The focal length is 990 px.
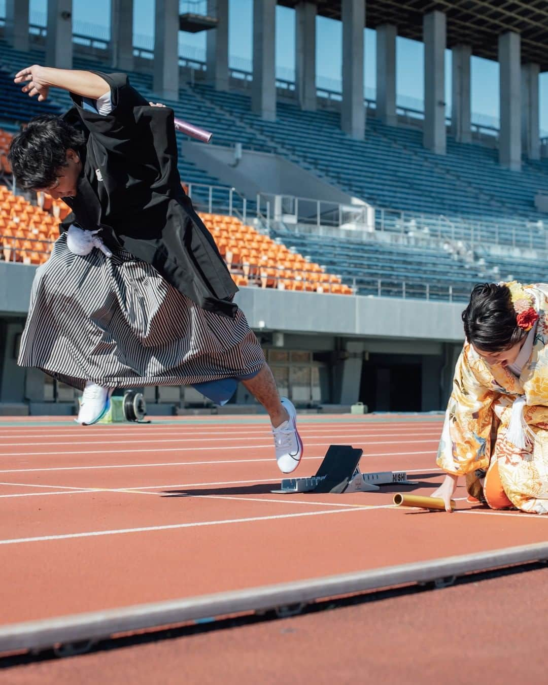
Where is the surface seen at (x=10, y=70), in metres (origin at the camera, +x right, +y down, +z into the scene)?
(-7.49, -7.74, 28.23)

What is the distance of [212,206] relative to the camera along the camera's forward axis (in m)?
24.2

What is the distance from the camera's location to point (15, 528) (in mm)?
3949

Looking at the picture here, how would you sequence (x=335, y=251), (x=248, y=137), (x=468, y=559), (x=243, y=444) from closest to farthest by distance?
(x=468, y=559), (x=243, y=444), (x=335, y=251), (x=248, y=137)

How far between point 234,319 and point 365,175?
87.6 feet

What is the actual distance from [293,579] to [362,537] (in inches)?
33.6

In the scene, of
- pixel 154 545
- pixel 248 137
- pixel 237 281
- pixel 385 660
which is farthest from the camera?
pixel 248 137

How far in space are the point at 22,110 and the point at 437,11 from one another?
17.2 metres

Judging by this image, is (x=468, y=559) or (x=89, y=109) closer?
(x=468, y=559)

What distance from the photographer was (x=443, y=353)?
26094 millimetres

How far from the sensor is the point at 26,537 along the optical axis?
12.2 ft

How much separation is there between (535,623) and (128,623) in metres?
1.03

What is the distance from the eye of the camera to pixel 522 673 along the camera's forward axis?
6.83 feet

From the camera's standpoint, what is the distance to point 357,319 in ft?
74.6

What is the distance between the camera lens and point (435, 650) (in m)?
2.24

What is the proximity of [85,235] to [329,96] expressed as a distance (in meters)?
35.0

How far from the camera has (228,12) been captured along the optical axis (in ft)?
113

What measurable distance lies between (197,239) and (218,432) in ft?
29.9

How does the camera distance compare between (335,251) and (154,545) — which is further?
(335,251)

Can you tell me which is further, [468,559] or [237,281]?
[237,281]

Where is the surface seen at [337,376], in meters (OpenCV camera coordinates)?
(1.55, 0.83, 24.25)

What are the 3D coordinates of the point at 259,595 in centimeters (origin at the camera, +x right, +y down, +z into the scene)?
(-4, 63, 246)

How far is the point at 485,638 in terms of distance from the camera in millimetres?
2346
